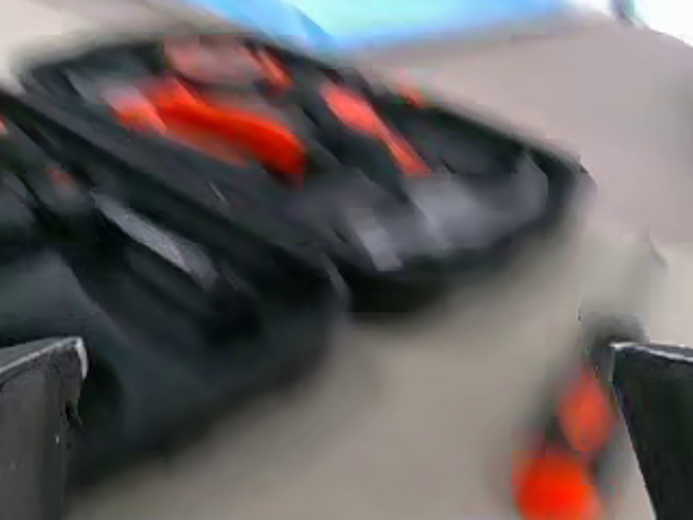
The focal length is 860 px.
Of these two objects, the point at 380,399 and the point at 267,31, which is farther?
the point at 267,31

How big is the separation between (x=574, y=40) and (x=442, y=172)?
0.364 meters

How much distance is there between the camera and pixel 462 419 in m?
0.248

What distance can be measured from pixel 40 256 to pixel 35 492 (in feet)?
0.672

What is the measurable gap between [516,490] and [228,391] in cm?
8.0

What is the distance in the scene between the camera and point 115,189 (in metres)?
0.308

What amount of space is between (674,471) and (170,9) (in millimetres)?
554

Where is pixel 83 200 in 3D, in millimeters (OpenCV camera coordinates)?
(-93, -21, 298)

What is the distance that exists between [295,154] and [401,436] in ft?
0.477

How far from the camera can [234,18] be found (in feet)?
1.808

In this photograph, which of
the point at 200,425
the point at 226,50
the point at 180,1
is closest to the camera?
the point at 200,425

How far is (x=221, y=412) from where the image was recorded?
0.695 ft

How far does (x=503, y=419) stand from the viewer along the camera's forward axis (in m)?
0.250

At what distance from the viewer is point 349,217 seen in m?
0.303

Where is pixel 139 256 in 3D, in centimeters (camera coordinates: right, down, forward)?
(-6.8, -0.1, 27.9)

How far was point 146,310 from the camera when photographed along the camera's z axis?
252 millimetres

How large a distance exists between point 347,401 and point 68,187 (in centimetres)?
13.3

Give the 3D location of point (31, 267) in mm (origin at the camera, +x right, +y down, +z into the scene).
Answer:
(-96, 2, 255)

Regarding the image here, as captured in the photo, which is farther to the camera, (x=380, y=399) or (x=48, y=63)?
(x=48, y=63)

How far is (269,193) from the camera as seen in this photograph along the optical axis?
307 mm

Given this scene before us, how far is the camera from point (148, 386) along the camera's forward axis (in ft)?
0.682

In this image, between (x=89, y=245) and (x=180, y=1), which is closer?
(x=89, y=245)

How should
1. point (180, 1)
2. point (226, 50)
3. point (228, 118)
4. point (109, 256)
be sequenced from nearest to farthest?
1. point (109, 256)
2. point (228, 118)
3. point (226, 50)
4. point (180, 1)
